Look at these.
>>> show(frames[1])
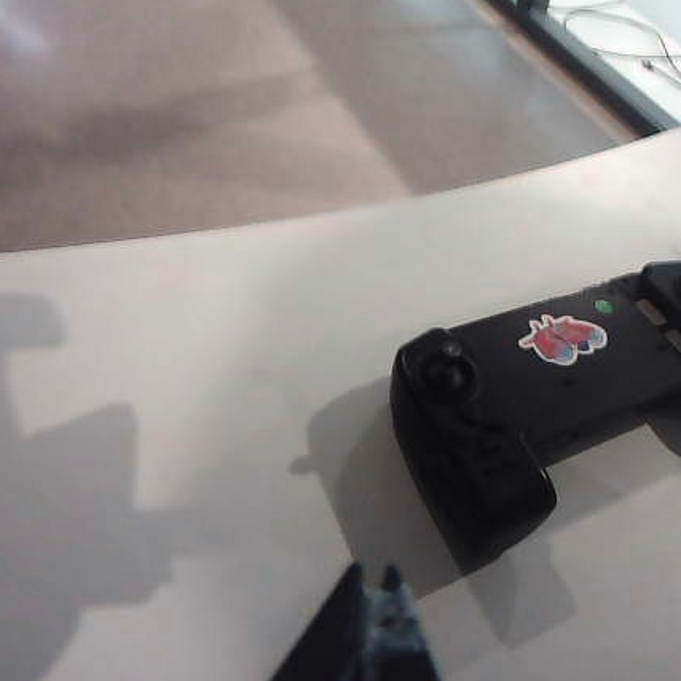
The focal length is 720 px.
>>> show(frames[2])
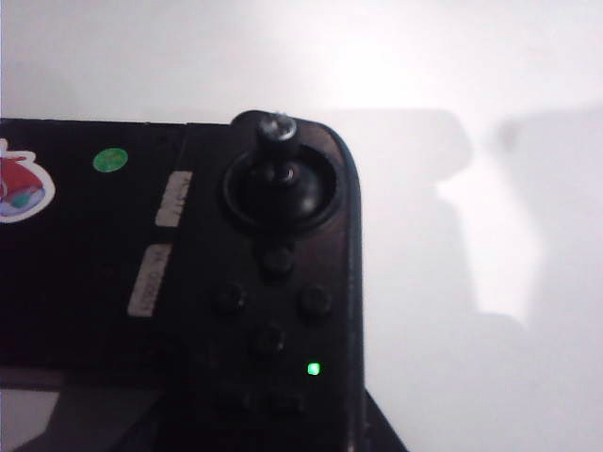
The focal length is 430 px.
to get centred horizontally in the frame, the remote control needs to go right.
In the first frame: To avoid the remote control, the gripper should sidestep left.
